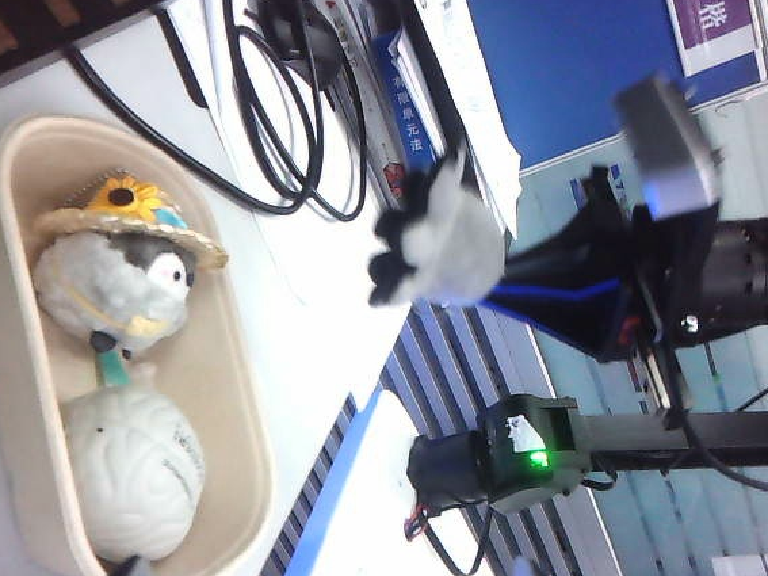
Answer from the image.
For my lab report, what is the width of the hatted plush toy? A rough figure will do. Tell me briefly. It's about 66 mm across.
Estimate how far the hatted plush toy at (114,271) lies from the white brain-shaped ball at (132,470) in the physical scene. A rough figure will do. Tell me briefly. They're about 73 mm apart.
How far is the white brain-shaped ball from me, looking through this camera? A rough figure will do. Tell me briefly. The camera is 218 mm from the white brain-shaped ball.
